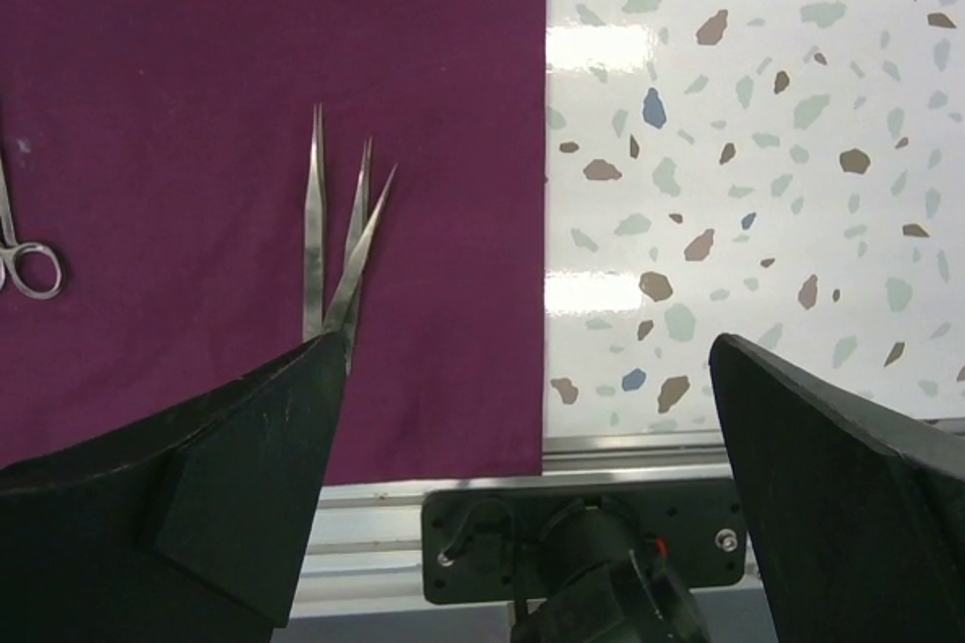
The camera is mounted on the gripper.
The separation between the fingertips and the tweezers measures 22.0 cm.
To bring the tool in line with the purple cloth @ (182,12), nudge it left.
